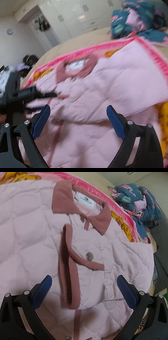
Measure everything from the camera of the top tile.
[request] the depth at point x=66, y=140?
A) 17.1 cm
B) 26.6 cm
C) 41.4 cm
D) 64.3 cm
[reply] A) 17.1 cm
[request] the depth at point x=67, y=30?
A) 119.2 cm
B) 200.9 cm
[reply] B) 200.9 cm
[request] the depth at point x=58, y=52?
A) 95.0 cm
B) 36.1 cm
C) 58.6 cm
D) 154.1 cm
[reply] A) 95.0 cm
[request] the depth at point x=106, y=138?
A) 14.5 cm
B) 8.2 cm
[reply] A) 14.5 cm
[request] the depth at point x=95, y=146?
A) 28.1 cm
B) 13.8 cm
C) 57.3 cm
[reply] B) 13.8 cm
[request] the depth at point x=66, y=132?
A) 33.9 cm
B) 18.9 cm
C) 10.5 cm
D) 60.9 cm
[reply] B) 18.9 cm
